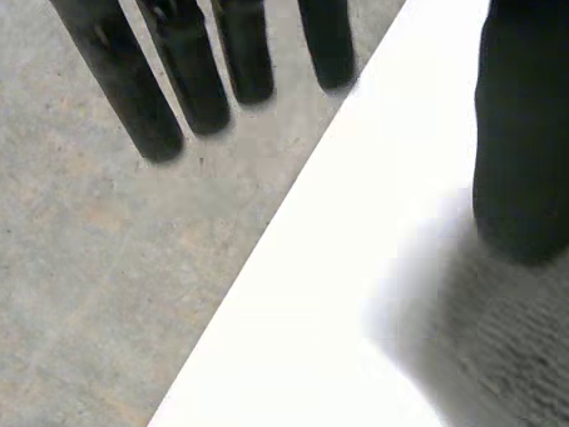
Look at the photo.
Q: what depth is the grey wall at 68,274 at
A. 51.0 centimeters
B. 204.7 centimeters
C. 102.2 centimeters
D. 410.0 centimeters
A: A
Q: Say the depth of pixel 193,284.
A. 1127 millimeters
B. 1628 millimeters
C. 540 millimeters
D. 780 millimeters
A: C
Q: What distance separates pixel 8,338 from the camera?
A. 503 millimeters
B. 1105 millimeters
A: A
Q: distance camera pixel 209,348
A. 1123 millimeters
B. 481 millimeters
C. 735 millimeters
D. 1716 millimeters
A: B
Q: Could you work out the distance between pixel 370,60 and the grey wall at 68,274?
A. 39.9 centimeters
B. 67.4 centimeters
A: A
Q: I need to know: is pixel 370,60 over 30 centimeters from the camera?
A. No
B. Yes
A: B
